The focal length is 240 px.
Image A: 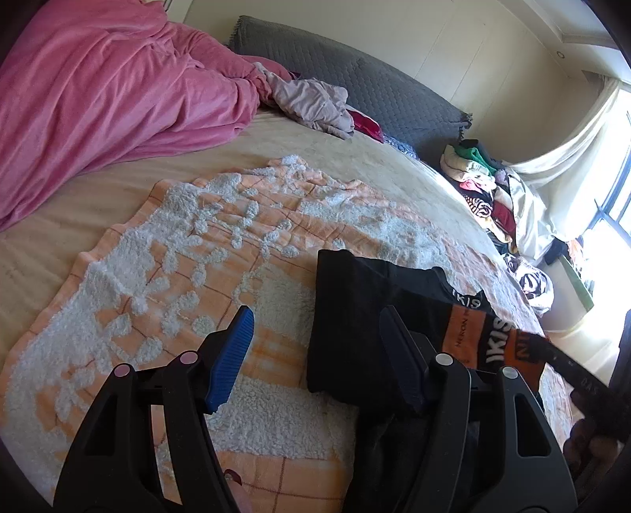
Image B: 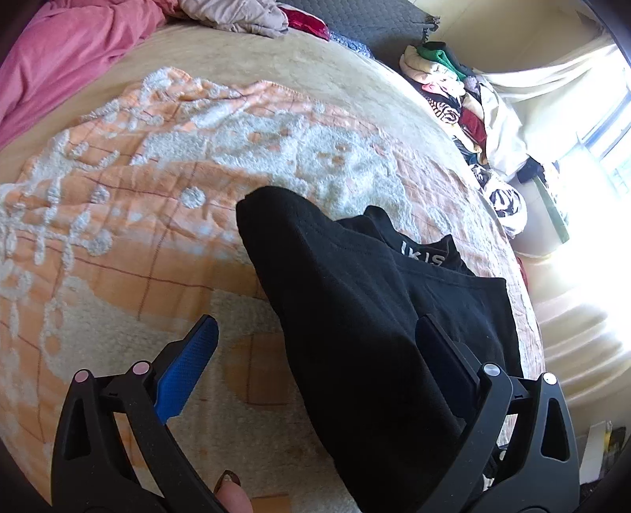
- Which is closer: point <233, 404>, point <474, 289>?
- point <233, 404>
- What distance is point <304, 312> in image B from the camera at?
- The depth is 12.1 cm.
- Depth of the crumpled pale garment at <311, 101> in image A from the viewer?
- It's 87.0 cm away.
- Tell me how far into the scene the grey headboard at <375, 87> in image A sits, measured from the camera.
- About 154.4 cm from the camera.
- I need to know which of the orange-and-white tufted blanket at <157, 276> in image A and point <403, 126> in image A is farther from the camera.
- Point <403, 126> in image A is farther.
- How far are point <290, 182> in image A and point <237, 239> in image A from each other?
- Straight line: 18.4 cm.
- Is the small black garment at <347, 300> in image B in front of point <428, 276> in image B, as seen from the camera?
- Yep
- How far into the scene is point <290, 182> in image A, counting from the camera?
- Point <290, 182> in image A sits about 40.6 cm away.
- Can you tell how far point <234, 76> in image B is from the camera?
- About 33.3 cm.
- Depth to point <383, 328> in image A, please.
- I'd estimate 10.5 cm.
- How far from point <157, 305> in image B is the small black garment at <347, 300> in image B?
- Looks like 12.1 cm.
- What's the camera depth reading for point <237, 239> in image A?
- 26.4 cm or so.
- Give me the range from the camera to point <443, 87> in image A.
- The camera is 158.7 cm from point <443, 87> in image A.
